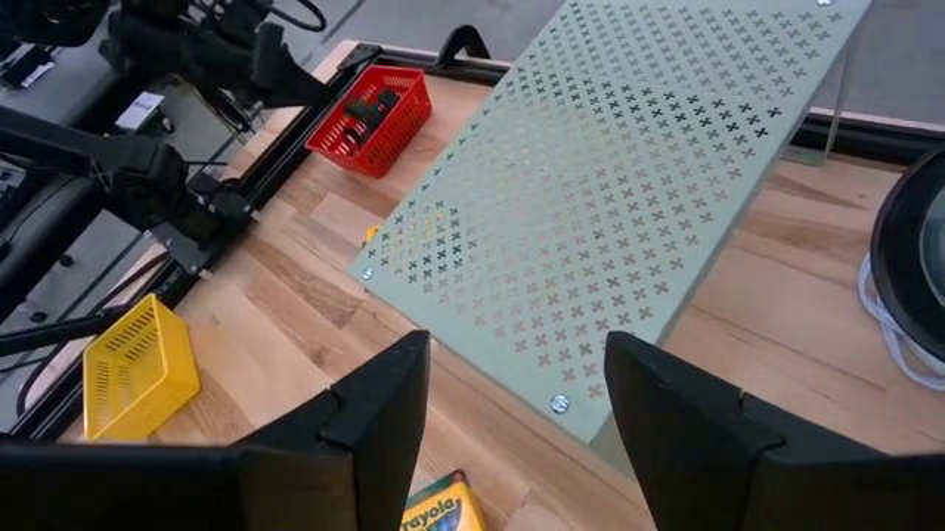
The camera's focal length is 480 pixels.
Input: Give the along-axis distance from the fingertip plane to the Crayola box at pixel (x=440, y=506). Use cm. Round it. Don't use digits.
Output: Seventeen centimetres.
Input: Lateral offset, tool tip to the Crayola box at pixel (x=440, y=506) (cm)? Round it. Don't use digits.
Output: Three centimetres to the left.
Input: Up-down offset from the TCP line to the Crayola box at pixel (x=440, y=506), per the wrist camera (cm)? Round it. Don't use digits.
Output: Twenty-three centimetres down.
